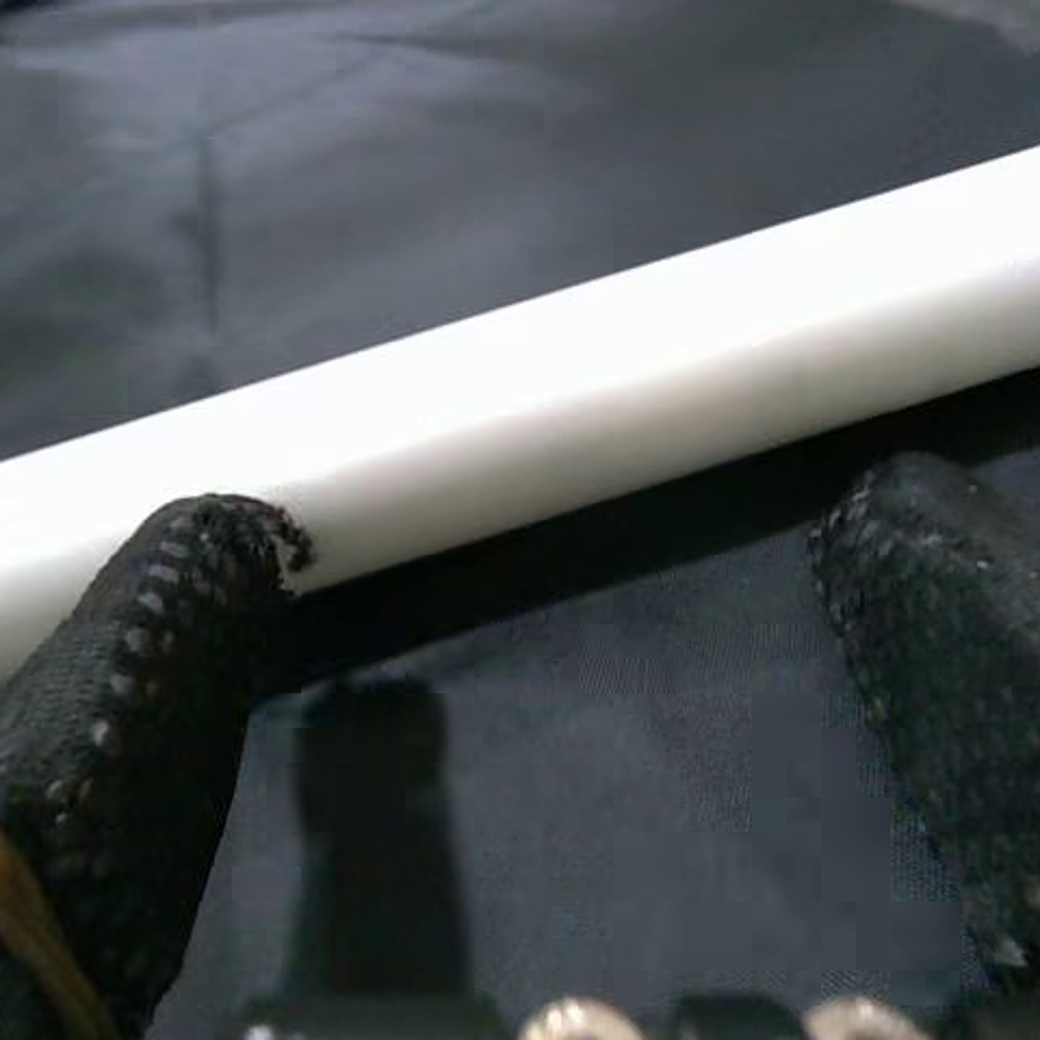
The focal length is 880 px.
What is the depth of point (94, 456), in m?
0.103
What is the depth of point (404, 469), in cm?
10.0
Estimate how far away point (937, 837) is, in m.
0.076
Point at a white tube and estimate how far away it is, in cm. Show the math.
Pixel: (583, 395)
Edges: (443, 327), (505, 530)
Size in the image = sqrt((505 - 443)**2 + (530 - 327)**2) = 212 px
Physical size ~ 2.5 cm
Depth = focal length * physical size / size in the image = 880 * 2.5 / 212 = 10.4 cm
